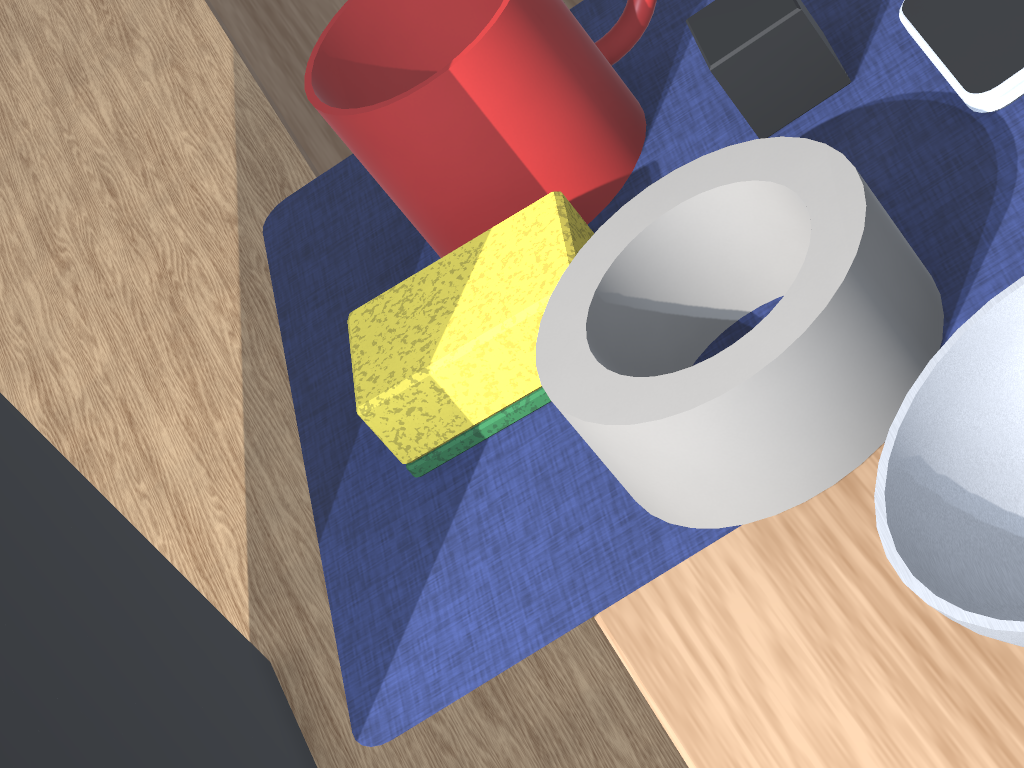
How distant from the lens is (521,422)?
948 mm

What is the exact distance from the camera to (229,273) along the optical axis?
2.765 metres

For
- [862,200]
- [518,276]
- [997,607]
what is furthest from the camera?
[518,276]

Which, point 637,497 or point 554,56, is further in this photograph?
point 554,56

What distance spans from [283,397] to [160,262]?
1.133 ft

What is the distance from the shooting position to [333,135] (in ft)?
3.756

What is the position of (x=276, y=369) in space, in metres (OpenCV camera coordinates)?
(-0.208, -0.013, 2.605)

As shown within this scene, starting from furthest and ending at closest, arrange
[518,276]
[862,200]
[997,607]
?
1. [518,276]
2. [862,200]
3. [997,607]

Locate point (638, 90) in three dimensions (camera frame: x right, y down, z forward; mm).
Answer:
(45, -104, 1041)

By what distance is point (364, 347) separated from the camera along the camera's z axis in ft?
3.157

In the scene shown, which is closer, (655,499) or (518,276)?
(655,499)

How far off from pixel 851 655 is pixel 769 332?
95 mm

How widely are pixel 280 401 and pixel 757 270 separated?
1681mm

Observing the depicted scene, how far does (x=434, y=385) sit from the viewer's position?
0.936m

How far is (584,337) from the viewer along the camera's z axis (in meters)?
0.873

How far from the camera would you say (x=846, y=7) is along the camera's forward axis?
1002 mm

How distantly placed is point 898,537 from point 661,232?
0.174 meters

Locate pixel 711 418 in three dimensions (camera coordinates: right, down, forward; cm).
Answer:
(5.6, 1.0, 82.3)

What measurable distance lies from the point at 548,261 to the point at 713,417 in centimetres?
13.0

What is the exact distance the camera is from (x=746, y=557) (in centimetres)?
84.3

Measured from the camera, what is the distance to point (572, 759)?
2.045 meters

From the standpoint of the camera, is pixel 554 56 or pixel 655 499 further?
pixel 554 56

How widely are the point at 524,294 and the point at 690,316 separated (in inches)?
2.16
